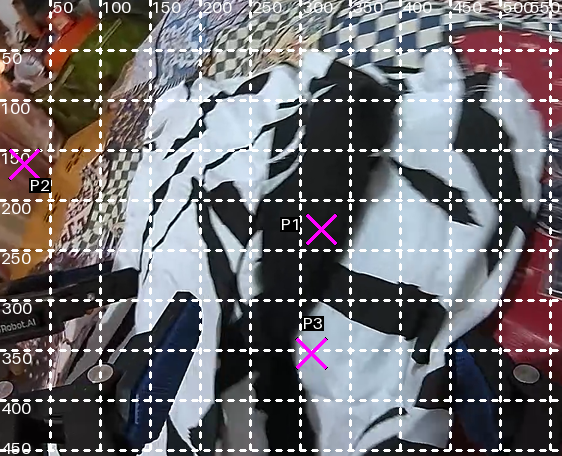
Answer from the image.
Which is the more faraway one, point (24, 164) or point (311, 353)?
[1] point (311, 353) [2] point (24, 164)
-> 2
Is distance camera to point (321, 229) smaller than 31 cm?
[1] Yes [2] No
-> 1
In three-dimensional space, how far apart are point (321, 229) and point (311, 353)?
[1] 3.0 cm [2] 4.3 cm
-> 2
